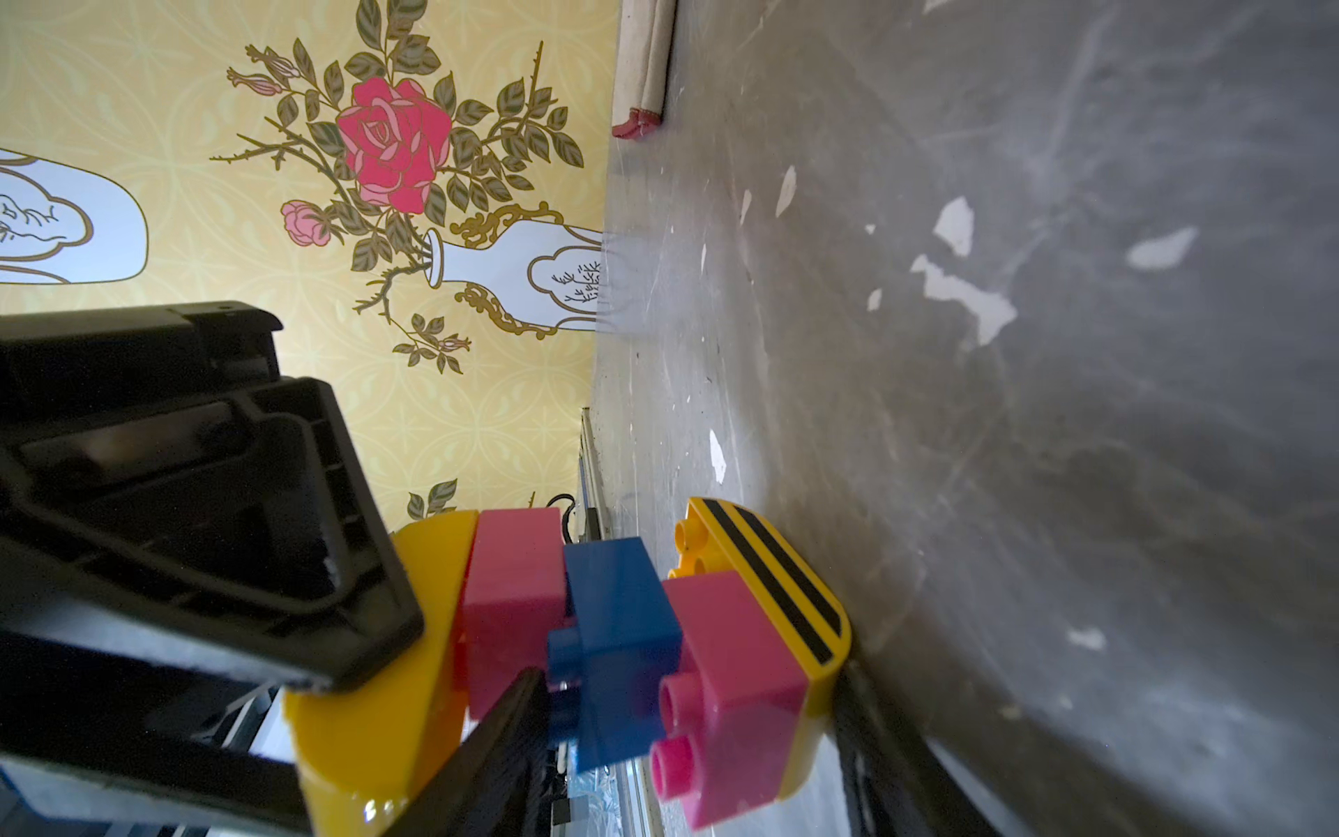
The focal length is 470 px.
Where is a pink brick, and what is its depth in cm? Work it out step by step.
Pixel: (513, 602)
Edges: (462, 616), (565, 609)
Apparent size = √((565 - 462)² + (616 - 609)²) = 103 px
Physical size ≈ 1.9 cm
Depth = focal length · physical size / apparent size = 470 · 1.9 / 103 = 8.7 cm
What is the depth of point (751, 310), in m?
0.126
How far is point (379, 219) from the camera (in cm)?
53.7
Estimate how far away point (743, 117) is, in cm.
13.4
